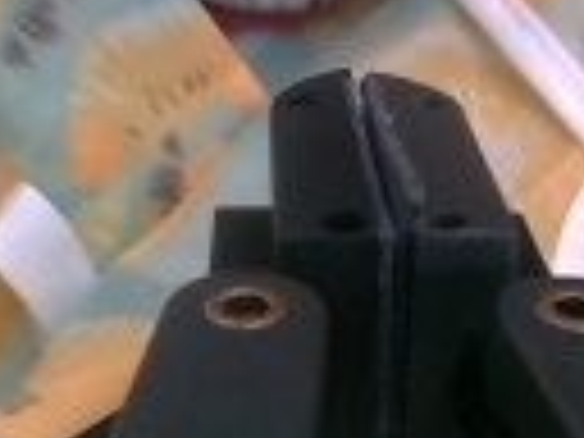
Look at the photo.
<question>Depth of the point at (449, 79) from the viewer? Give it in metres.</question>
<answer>About 0.155 metres</answer>
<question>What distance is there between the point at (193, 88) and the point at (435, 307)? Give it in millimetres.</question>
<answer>About 69 millimetres</answer>
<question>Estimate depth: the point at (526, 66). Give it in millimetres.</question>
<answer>About 154 millimetres</answer>
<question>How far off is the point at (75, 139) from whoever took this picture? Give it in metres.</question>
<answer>About 0.128 metres</answer>
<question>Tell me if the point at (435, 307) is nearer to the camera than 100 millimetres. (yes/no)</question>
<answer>Yes</answer>
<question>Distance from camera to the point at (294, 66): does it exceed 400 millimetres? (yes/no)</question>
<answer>No</answer>
